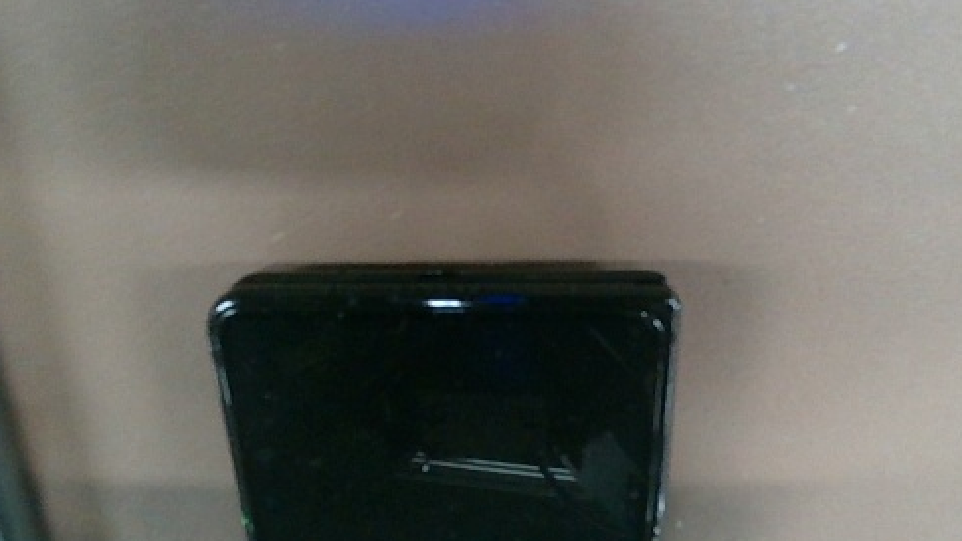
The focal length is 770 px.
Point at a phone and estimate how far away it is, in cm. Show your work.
Pixel: (446, 432)
Opposite edges: (248, 528), (658, 528)
Span in pixels = 658 - 248 = 410 px
True span ≈ 7.1 cm
Depth = focal length · true span / span in pixels = 770 · 7.1 / 410 = 13.3 cm
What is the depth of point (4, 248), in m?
0.13
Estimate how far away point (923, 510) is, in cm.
15.1
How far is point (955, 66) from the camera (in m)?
0.12
